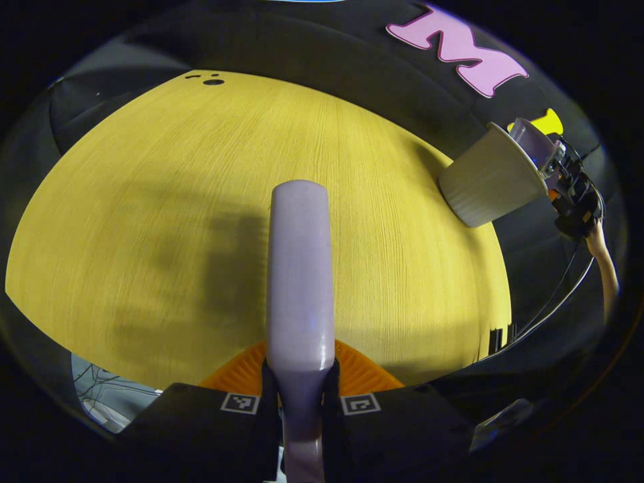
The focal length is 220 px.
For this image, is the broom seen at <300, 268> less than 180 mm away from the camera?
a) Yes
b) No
a
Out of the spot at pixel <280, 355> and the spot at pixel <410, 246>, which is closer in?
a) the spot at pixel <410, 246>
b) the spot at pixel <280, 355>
b
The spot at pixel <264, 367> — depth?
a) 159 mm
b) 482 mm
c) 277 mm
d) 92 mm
d
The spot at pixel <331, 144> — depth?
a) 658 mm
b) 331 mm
b
